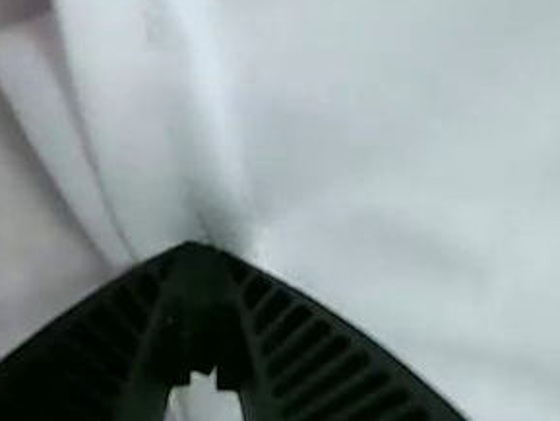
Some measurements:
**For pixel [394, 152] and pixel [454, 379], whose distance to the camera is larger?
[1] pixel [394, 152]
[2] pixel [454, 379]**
[2]

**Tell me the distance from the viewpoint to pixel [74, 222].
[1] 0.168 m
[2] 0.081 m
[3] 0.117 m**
[3]

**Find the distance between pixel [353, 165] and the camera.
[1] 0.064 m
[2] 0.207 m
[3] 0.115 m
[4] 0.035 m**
[3]

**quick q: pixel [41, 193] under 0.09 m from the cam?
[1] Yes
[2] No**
[2]

